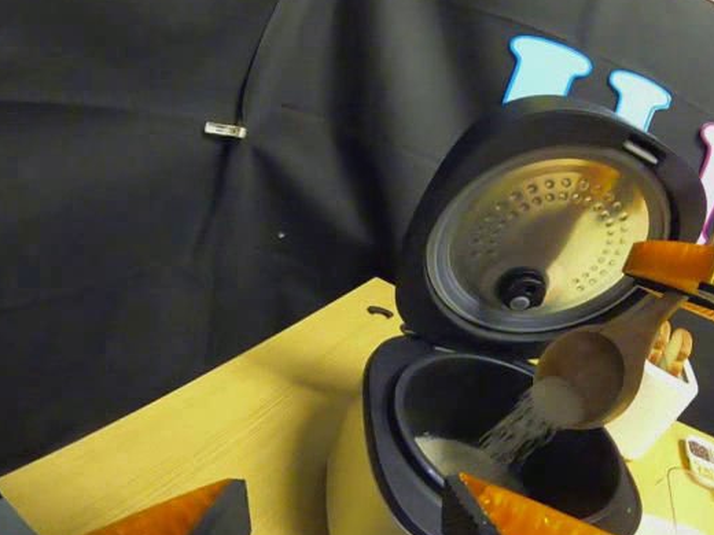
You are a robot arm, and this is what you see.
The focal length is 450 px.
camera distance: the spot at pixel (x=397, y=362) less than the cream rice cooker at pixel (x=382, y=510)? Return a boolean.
False
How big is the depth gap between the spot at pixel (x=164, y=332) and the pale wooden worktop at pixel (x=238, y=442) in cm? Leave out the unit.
54.4
